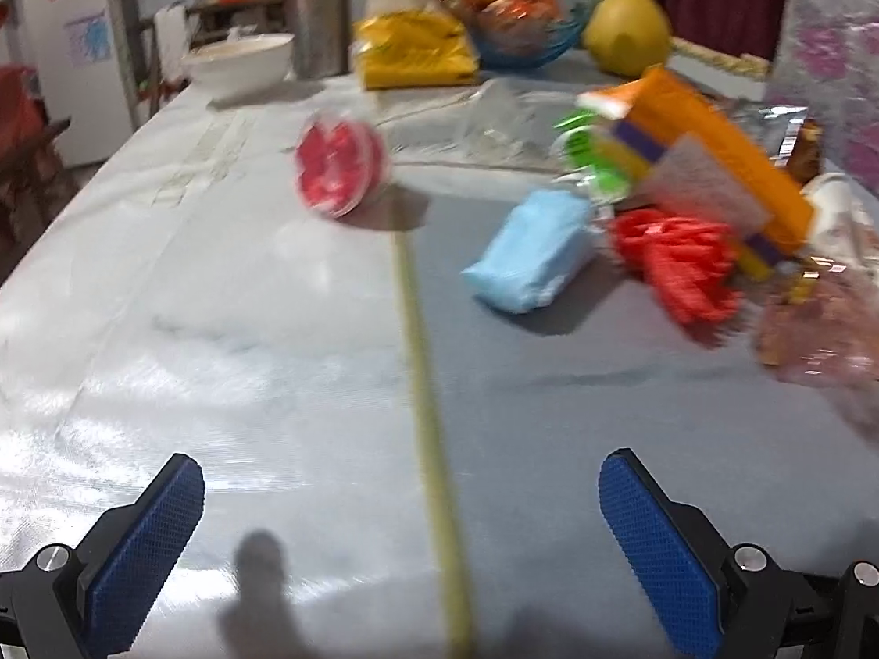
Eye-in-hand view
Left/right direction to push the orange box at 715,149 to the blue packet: left.
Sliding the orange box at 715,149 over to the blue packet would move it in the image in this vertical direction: down.
